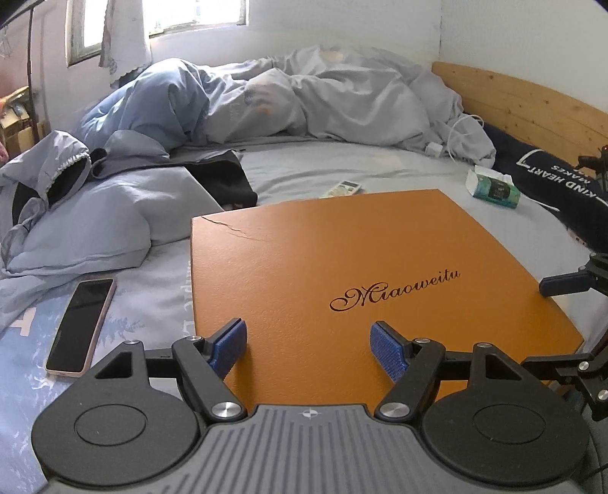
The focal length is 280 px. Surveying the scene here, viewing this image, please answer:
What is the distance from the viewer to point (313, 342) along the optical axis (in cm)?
14.8

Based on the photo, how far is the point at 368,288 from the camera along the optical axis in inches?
7.13

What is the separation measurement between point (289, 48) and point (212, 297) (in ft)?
4.368

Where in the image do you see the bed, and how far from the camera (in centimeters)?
(380,171), 66.5 centimeters

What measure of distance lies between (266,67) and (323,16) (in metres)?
0.436

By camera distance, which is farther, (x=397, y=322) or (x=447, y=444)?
(x=397, y=322)

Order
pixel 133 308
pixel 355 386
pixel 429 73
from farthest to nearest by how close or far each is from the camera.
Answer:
pixel 429 73, pixel 133 308, pixel 355 386

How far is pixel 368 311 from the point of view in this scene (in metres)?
0.167

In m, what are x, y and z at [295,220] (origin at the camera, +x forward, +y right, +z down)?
(0.232, -0.014, -0.033)

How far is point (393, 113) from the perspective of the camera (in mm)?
820

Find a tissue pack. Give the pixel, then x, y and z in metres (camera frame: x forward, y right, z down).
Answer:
[494,188], at (0.560, 0.430, -0.172)

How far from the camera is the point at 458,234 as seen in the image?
236mm

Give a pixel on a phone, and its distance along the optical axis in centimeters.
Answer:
[82, 327], 25.5 centimeters

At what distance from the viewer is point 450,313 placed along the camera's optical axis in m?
0.168

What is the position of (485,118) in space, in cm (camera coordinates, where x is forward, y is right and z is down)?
(103.5, 81.2, -67.3)

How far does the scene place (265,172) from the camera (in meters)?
0.613

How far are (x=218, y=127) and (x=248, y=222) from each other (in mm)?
655

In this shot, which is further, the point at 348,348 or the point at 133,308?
the point at 133,308

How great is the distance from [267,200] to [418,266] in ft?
1.228

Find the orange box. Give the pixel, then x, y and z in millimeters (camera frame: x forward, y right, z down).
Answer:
(342, 274), at (189, 20, 9)

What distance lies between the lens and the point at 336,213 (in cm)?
24.3
